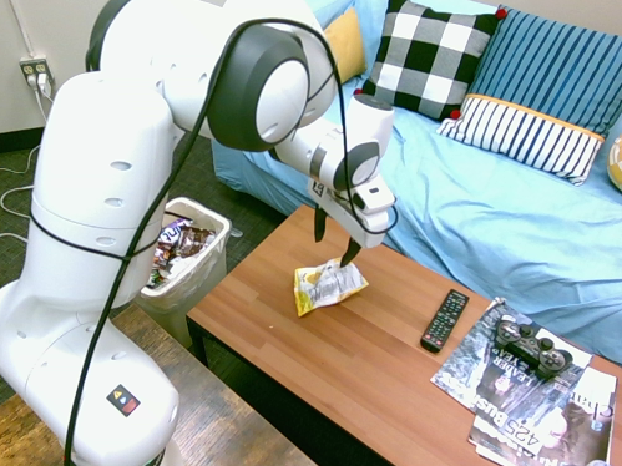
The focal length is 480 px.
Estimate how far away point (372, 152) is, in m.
0.763
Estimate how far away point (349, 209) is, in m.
0.909
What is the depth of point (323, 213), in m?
0.995
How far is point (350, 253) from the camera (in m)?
0.956
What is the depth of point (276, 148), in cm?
80.5
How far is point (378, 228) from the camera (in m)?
0.869
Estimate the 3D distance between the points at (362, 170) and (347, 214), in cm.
16.1
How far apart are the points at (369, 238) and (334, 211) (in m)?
0.104
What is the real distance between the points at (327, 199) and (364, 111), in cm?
22.9
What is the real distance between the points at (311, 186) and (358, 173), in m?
0.235
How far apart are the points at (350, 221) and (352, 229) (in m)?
0.017
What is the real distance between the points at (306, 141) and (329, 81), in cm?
22.5
